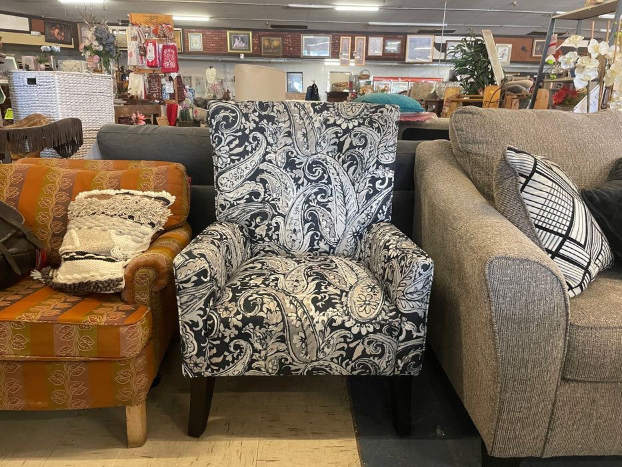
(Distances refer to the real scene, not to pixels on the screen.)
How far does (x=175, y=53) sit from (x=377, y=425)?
3206mm

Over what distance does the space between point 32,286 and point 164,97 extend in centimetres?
305

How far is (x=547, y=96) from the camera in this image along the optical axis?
2.88m

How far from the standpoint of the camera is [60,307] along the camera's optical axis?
48.0 inches

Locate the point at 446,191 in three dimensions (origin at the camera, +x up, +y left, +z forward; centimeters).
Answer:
(14, -46, 146)

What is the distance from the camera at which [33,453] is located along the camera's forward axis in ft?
4.17

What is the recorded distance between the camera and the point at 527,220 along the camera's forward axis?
49.4 inches

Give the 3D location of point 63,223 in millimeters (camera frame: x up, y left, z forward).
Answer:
(37, 884, 1525)

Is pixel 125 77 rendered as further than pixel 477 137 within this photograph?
Yes

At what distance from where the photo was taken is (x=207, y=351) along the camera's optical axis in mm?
1233

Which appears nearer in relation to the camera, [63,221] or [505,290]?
[505,290]

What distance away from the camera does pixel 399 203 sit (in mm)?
1924

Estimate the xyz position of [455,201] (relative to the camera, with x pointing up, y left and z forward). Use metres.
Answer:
(0.10, -0.46, 1.37)

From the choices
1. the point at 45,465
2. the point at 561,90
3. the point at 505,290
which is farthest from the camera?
the point at 561,90

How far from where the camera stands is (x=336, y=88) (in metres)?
7.30

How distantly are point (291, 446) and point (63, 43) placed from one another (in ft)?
33.0

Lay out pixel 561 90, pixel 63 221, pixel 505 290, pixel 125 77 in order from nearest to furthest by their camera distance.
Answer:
pixel 505 290 → pixel 63 221 → pixel 561 90 → pixel 125 77

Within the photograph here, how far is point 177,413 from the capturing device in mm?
1460

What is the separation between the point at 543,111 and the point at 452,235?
0.80m

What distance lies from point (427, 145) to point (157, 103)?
9.82ft

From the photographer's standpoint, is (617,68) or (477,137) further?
(617,68)

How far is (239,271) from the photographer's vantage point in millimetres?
1466

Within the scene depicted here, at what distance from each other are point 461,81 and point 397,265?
8.68ft
